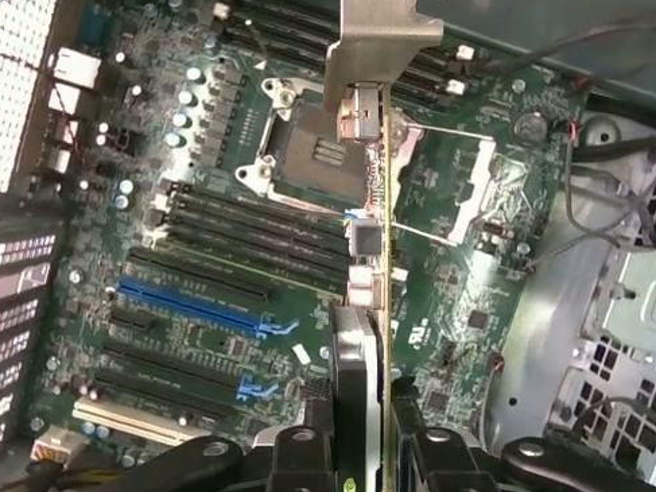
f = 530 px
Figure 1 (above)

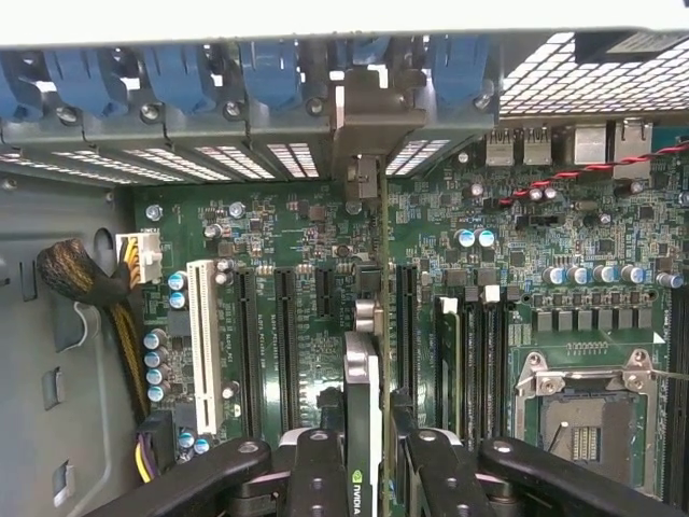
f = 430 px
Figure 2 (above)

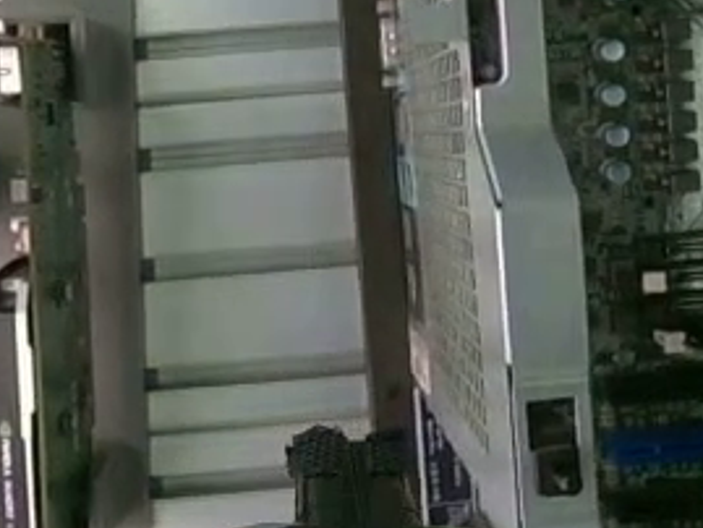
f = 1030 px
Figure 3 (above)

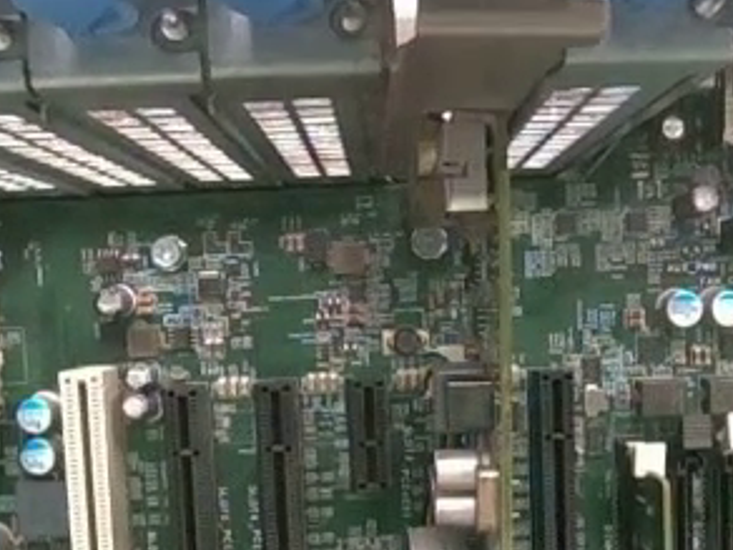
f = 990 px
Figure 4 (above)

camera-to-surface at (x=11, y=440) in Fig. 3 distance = 294 millimetres
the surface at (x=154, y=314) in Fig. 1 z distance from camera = 336 millimetres
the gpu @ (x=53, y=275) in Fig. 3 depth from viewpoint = 304 millimetres
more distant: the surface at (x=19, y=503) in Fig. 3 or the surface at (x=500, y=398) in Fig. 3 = the surface at (x=19, y=503) in Fig. 3
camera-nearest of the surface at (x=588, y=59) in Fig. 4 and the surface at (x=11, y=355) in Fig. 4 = the surface at (x=588, y=59) in Fig. 4
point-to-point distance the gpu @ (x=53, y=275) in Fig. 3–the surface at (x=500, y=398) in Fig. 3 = 148 millimetres
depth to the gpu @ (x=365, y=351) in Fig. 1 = 140 millimetres
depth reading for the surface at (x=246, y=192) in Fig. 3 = 368 millimetres
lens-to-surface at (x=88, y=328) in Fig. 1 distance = 337 millimetres
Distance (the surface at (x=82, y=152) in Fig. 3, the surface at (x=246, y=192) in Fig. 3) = 60 millimetres
